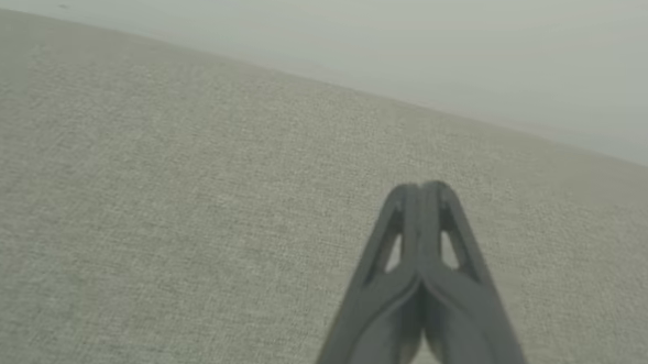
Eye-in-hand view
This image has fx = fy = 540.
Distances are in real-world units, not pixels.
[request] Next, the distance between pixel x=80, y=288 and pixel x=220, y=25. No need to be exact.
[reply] 455 mm.
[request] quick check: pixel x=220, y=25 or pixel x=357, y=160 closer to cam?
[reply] Pixel x=357, y=160.
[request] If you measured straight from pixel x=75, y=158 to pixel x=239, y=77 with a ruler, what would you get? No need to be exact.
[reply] 162 mm.
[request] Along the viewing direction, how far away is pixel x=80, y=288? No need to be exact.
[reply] 240 mm.
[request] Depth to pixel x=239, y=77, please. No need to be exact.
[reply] 441 mm.
